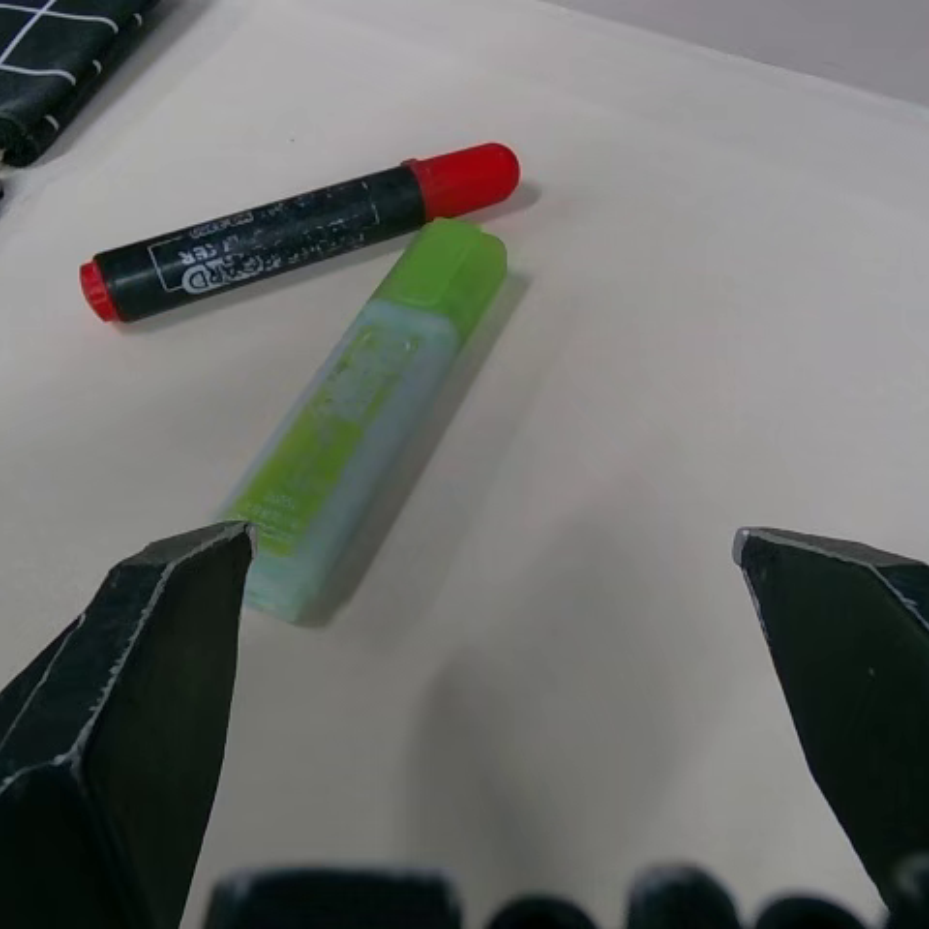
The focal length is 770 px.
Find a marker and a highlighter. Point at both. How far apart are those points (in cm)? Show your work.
Marker: at (146, 279), depth ~ 19.8 cm
Highlighter: at (314, 482), depth ~ 16.3 cm
Offset in the image plane ~ 7.2 cm
Depth offset = 19.8 - 16.3 = 3.5 cm
Total distance = sqrt(offset in the image plane**2 + depth offset**2) = sqrt(7.2**2 + 3.5**2) = 8.0 cm
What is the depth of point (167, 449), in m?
0.188
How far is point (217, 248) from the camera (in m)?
0.202
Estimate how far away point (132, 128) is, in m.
0.262
